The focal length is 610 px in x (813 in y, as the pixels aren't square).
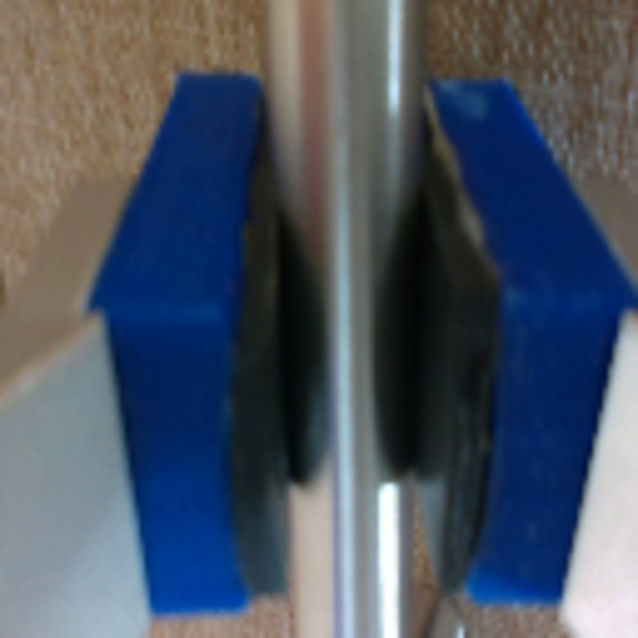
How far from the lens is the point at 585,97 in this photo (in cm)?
21.7

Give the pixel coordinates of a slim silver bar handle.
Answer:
(356, 152)
